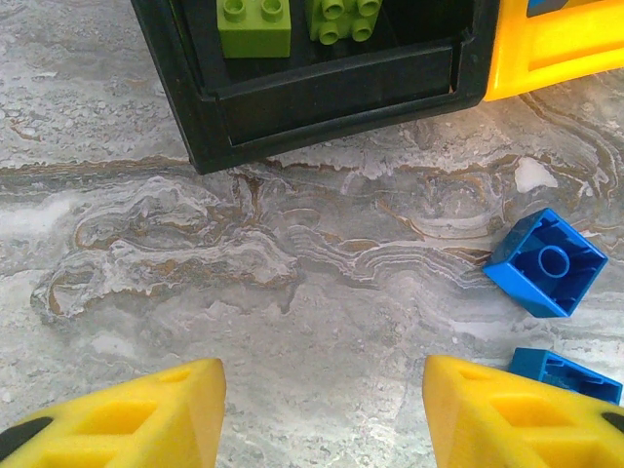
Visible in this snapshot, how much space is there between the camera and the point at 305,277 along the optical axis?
0.163 m

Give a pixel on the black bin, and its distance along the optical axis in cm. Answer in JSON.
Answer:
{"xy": [323, 92], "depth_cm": 13.8}

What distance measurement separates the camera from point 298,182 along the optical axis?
17.2 centimetres

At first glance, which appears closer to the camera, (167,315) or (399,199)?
(167,315)

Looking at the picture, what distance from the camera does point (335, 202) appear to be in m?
0.172

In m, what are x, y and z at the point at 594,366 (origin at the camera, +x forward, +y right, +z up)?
(0.165, 0.121, -0.057)

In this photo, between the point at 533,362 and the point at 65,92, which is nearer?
the point at 533,362

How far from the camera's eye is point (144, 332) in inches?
5.95

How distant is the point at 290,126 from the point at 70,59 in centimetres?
11.8

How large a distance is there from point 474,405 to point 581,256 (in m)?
0.124

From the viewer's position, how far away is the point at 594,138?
0.633 ft

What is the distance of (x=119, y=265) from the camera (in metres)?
0.156

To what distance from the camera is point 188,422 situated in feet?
0.231

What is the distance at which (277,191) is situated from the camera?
0.170 m

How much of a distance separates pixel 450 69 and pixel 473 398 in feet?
0.406

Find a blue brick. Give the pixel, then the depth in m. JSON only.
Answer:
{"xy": [544, 261], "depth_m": 0.158}

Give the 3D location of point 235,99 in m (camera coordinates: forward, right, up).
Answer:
(0.129, -0.028, 0.046)

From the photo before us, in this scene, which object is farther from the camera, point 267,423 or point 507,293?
point 507,293

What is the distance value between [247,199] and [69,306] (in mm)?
83
